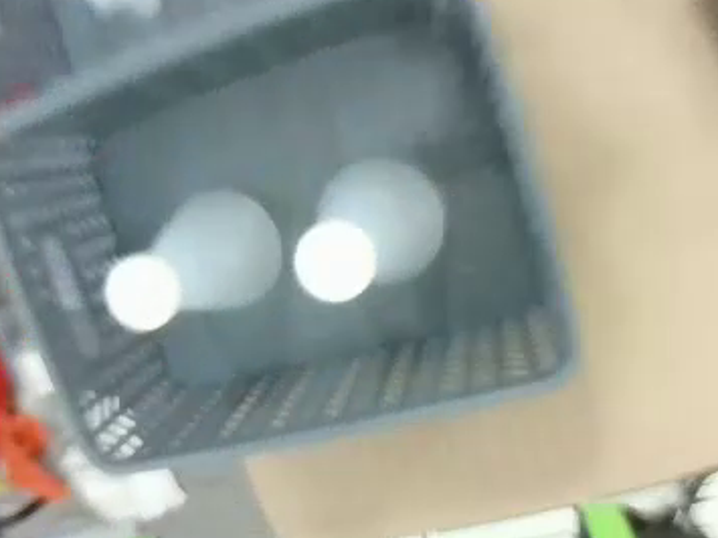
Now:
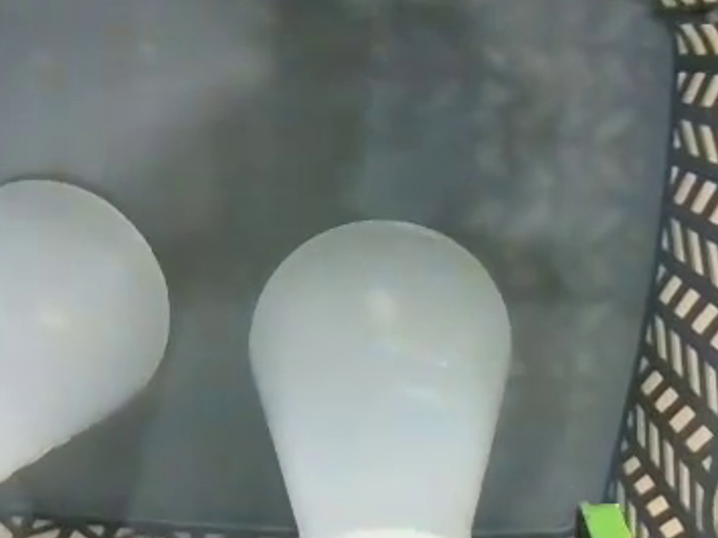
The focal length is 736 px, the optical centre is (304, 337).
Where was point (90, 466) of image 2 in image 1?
[260, 337]
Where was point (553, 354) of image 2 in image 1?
[471, 202]
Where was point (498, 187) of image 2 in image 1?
[409, 128]
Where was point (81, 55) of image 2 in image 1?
[207, 130]
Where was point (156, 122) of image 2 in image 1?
[248, 150]
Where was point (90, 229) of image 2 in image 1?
[228, 201]
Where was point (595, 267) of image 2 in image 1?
[474, 150]
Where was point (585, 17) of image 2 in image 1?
[419, 34]
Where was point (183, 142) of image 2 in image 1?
[262, 155]
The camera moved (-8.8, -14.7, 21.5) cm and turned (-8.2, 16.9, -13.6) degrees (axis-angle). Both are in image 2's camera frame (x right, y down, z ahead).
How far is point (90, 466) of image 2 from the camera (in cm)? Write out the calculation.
In image 1: (260, 337)
Lens distortion: too large to triangulate
Depth ≈ 27.3 cm
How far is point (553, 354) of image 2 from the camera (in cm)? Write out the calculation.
In image 1: (471, 202)
Lens distortion: too large to triangulate
Depth ≈ 24.5 cm
